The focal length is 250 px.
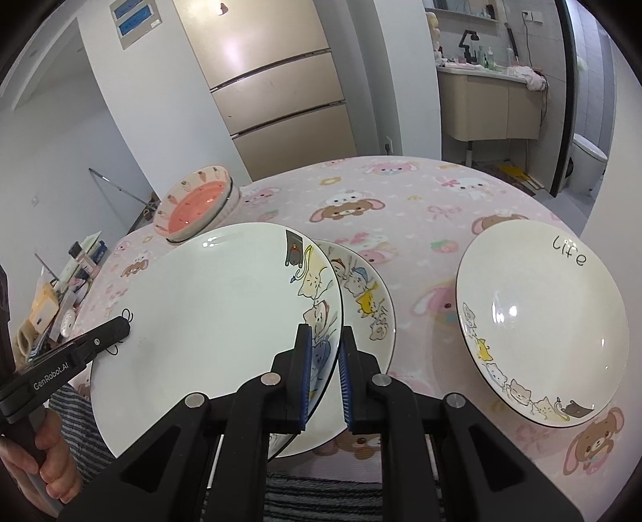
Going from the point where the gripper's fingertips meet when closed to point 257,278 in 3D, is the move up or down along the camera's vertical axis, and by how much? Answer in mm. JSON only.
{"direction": "up", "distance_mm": 29}

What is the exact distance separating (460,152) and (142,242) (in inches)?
77.66

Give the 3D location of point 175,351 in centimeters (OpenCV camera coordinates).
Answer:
(-11.9, 6.8, 16.9)

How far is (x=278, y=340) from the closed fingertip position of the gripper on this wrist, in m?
0.041

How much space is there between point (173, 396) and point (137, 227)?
339.1 centimetres

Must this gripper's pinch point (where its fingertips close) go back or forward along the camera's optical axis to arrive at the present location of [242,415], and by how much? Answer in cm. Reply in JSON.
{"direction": "back", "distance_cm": 7.1}

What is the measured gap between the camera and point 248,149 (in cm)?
98.3

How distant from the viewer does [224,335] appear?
0.173m

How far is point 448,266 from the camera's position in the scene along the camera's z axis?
219mm

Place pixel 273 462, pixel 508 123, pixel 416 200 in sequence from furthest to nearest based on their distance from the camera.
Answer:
1. pixel 508 123
2. pixel 416 200
3. pixel 273 462

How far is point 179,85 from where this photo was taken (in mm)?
1028

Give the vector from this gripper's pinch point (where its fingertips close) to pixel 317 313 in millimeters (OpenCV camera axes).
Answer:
(-3, -11, 11)

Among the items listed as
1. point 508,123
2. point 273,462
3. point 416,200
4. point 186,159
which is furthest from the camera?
point 186,159

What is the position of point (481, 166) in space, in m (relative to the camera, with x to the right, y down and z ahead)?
(1.272, -0.798, 1.515)

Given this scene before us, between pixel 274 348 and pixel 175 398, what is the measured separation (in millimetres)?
91

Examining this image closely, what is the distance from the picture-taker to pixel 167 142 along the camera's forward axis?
130.0 centimetres

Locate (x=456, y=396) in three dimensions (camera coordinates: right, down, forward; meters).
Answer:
(0.044, 0.042, 0.063)

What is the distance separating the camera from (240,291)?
18.8 centimetres

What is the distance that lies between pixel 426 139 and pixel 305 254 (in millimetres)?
1249

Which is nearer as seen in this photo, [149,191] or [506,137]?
[506,137]

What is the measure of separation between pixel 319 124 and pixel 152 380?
1063 millimetres

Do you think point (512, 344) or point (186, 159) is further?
point (186, 159)

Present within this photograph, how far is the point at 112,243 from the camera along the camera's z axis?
7.130 ft

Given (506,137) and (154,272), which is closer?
(154,272)

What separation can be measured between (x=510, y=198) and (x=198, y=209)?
0.454m

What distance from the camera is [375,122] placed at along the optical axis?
1.386m

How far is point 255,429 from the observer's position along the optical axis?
0.054 meters
